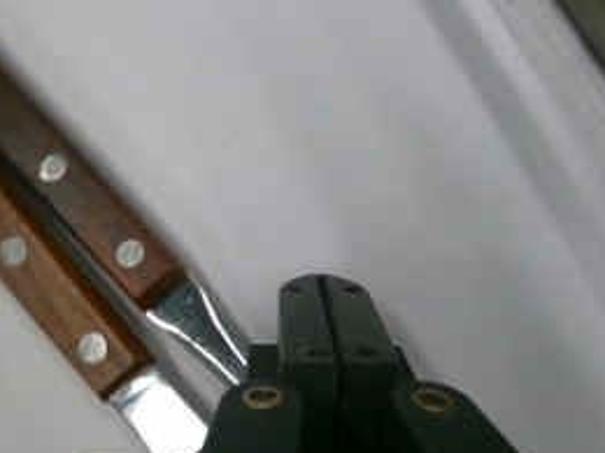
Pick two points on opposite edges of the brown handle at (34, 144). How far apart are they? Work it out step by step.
Actual size ≈ 1.3 cm
Endpoints: (13, 164), (54, 126)
Size in pixels = √((54 − 13)² + (164 − 126)²) = 56 px
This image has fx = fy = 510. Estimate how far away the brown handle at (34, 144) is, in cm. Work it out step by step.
Distance from the camera = focal length × actual size ÷ size in pixels = 510 × 1.3 ÷ 56 = 11.8 cm
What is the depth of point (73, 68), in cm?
12.6
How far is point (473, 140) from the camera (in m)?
0.12
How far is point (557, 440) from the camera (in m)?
0.11
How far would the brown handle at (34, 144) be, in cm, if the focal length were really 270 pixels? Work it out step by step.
Distance from the camera = focal length × actual size ÷ size in pixels = 270 × 1.3 ÷ 56 = 6.3 cm
